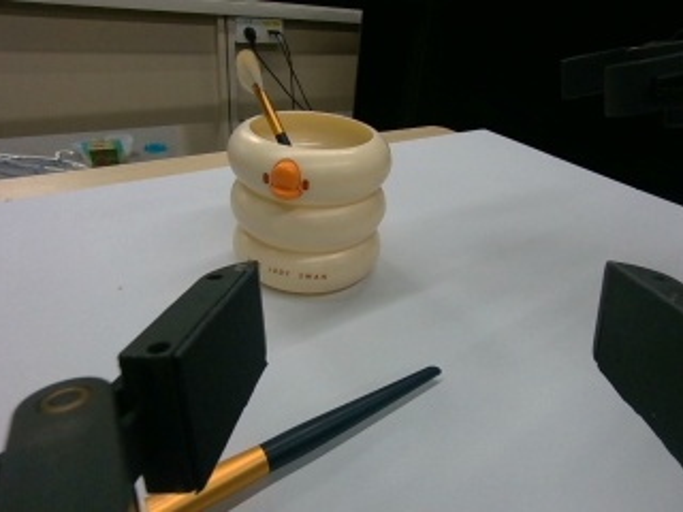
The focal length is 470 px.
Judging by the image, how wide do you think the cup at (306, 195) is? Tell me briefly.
0.097 m, roughly.
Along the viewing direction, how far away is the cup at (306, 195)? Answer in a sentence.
I'd say 0.262 m.
